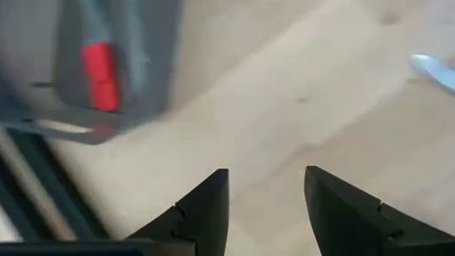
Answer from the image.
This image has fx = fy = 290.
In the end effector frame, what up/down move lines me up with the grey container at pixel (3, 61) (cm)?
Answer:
up 1.9 centimetres
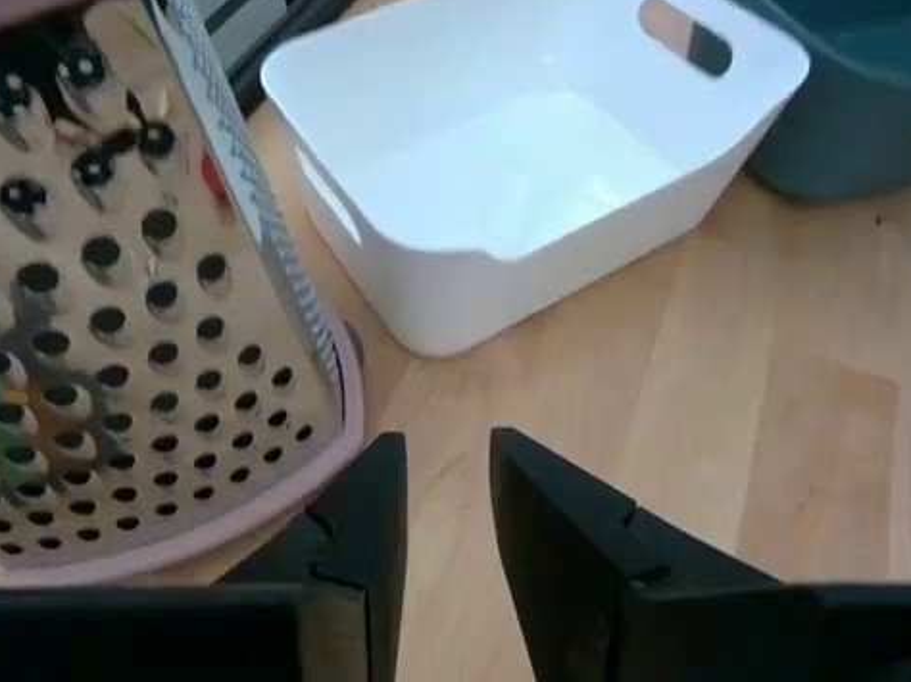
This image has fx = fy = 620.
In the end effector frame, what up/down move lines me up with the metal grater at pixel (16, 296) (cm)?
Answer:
up 2.3 centimetres
